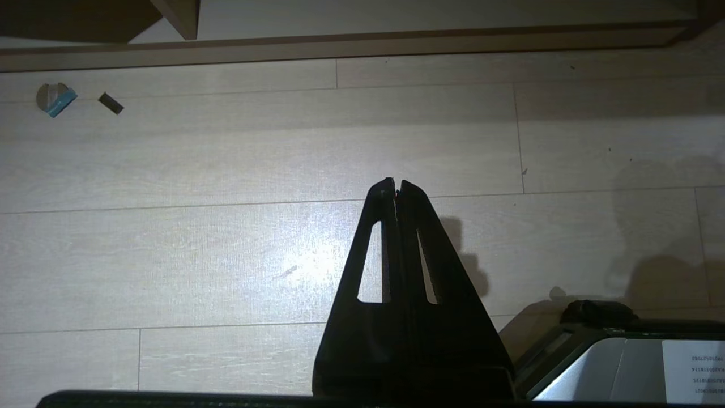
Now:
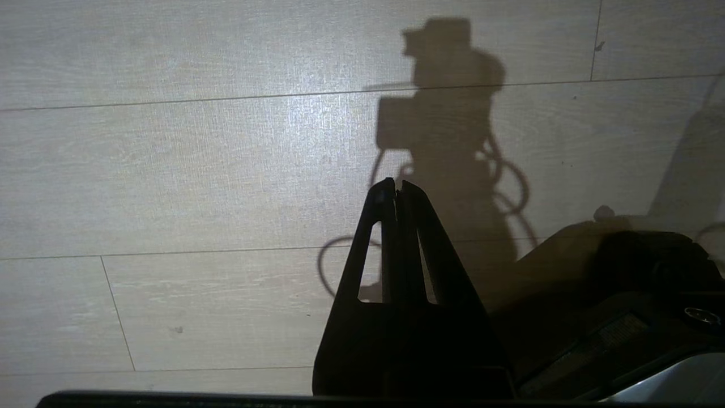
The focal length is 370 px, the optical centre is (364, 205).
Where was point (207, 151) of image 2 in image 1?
[246, 240]
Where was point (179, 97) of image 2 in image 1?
[233, 202]
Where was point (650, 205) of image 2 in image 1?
[592, 287]
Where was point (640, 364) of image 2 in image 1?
[568, 355]
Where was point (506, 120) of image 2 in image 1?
[468, 220]
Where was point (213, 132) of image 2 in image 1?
[253, 226]
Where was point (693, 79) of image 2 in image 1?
[594, 192]
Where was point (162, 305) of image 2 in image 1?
[181, 379]
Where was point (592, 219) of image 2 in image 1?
[549, 298]
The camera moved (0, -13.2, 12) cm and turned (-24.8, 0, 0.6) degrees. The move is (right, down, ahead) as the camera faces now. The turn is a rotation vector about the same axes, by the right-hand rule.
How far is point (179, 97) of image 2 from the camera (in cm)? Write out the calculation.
Same point in image 1: (233, 202)
Lens distortion: small
Corrected for the turn = (233, 202) rotated by (24.8, 0, -0.6) degrees = (218, 32)
Parallax in y = 32 - 97 = -65 px
Pixels from centre = 32 - 205 = -173 px
Depth = (focal length · move down - pixels from centre · move ahead) / parallax = (370 · (-13.2) - (-173) · 12) / (-65) = (-4884 - (-2076)) / (-65) = -2808 / (-65) = 43.2 cm
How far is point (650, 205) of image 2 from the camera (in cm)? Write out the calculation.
Same point in image 1: (592, 287)
Lens distortion: small
Corrected for the turn = (592, 287) rotated by (24.8, 0, -0.6) degrees = (592, 122)
Parallax in y = 122 - 205 = -83 px
Pixels from centre = 122 - 205 = -83 px
Depth = (focal length · move down - pixels from centre · move ahead) / parallax = (370 · (-13.2) - (-83) · 12) / (-83) = (-4884 - (-996)) / (-83) = -3888 / (-83) = 46.8 cm
